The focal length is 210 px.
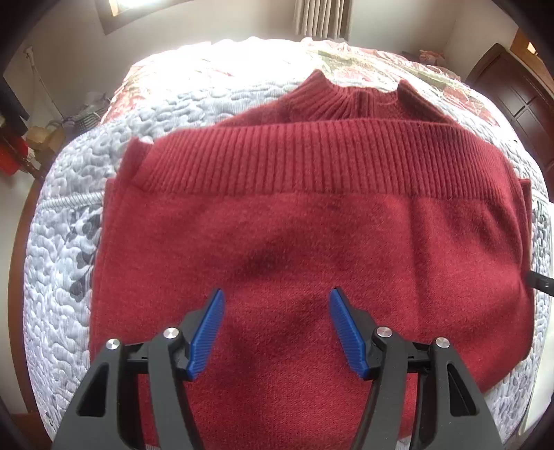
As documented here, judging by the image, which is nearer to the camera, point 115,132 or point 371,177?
point 371,177

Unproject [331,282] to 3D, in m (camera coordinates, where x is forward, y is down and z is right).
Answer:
(0.133, 0.030, 0.035)

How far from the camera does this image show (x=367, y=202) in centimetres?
14.3

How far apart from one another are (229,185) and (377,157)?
119 mm

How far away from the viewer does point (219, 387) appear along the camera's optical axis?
0.363ft

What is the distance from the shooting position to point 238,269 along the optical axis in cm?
13.9

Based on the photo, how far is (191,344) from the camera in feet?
0.23

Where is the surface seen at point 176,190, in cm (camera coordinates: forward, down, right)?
(15.6, -3.6, -8.1)

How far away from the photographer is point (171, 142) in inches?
6.60

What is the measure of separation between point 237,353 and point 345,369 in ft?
0.23

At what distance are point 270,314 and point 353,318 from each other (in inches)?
2.28

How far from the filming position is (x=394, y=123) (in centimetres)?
14.6

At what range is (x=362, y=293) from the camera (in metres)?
0.13

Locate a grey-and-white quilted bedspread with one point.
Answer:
[62,249]

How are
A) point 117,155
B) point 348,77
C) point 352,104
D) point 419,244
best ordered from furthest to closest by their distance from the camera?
point 348,77 > point 117,155 > point 352,104 > point 419,244

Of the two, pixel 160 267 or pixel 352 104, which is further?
pixel 352 104

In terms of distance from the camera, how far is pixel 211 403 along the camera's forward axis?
106mm

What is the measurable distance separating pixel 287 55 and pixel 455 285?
3.112 feet
